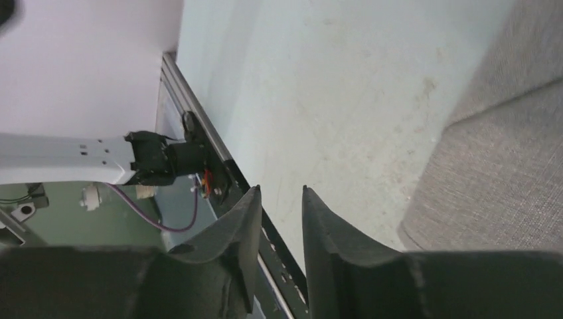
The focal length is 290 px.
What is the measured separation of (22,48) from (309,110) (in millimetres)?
597

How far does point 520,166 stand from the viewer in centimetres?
17.7

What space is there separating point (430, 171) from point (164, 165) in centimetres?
40.0

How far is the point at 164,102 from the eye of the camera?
0.734 metres

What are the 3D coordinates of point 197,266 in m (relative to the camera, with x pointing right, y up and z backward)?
(-0.012, -0.015, -0.041)

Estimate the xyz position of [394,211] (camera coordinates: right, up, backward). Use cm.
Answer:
(9.7, -4.5, -25.2)

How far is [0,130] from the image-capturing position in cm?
62.4

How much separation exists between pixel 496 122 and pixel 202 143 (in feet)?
1.522

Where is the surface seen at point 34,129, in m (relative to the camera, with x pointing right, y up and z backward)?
(-0.583, 0.069, -0.660)

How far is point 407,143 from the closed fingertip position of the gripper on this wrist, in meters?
0.136

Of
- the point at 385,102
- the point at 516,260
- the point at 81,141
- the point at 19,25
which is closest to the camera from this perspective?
the point at 516,260

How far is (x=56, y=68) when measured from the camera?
0.598 m

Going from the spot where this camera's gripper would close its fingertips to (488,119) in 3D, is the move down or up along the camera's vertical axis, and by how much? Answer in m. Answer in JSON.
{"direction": "up", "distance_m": 0.043}

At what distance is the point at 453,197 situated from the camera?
21.0 centimetres

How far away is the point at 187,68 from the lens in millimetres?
585

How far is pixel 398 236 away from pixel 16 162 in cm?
42.0

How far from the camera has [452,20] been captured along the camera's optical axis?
195 mm

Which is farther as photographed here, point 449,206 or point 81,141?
point 81,141

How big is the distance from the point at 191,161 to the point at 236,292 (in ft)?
1.570

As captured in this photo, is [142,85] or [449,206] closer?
[449,206]

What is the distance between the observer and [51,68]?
591 mm

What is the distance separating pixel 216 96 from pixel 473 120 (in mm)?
399

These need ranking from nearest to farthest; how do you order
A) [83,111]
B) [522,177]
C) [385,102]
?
[522,177], [385,102], [83,111]

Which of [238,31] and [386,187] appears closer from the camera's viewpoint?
[386,187]

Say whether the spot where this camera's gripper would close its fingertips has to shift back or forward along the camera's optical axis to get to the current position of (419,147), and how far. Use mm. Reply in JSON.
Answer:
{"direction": "forward", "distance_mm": 76}

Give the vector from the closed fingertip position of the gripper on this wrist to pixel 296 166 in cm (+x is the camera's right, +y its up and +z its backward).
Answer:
(1.7, 0.9, -20.1)

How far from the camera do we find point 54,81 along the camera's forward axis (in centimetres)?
61.1
